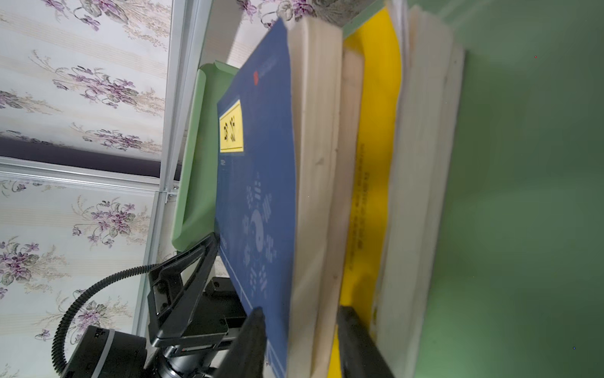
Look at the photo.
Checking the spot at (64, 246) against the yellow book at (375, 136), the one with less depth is the yellow book at (375, 136).
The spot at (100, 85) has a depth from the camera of 0.43 meters.
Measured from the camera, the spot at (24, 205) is 0.61 meters away.
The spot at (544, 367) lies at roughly 0.07 meters from the camera.
